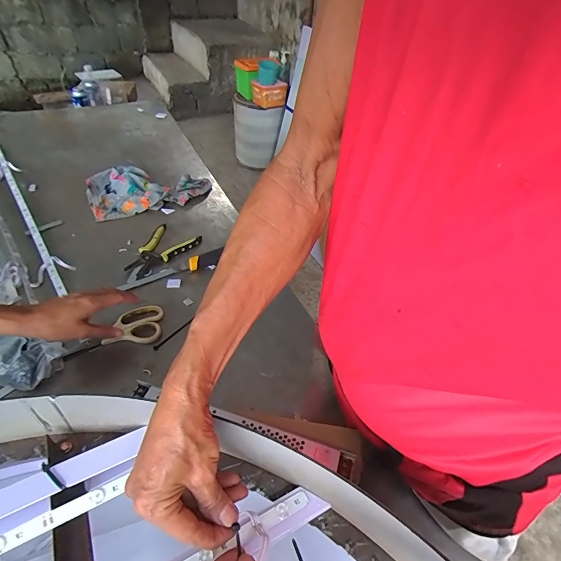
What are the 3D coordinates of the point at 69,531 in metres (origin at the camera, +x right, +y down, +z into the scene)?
(-0.189, 0.225, 0.323)

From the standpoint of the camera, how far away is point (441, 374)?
239 millimetres

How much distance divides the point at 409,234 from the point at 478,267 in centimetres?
4.8

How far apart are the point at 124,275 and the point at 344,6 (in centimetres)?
60.3

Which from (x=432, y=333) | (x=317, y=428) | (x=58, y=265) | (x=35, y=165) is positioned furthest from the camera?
(x=35, y=165)

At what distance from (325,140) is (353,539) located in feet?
1.21

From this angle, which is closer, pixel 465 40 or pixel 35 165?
pixel 465 40

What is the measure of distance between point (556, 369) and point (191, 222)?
784 mm

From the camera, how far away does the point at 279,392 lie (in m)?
0.54

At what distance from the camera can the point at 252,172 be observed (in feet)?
8.93

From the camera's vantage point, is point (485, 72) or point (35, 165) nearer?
point (485, 72)

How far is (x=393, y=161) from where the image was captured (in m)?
0.23

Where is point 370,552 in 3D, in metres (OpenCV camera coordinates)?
(0.085, 0.255, 0.338)

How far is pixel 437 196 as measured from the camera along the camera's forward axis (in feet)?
0.66

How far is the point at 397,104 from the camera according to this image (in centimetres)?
21.0

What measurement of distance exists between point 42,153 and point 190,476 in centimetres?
112.3

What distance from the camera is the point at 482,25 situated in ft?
0.50

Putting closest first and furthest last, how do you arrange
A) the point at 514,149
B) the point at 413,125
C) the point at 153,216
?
the point at 514,149 < the point at 413,125 < the point at 153,216

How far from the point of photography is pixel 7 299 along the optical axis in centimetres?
63.4

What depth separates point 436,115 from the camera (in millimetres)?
188

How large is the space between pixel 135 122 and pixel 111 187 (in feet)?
1.59

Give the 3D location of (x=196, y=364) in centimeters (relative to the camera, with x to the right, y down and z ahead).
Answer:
(-7.1, 7.1, 30.3)

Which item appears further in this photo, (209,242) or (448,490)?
(209,242)
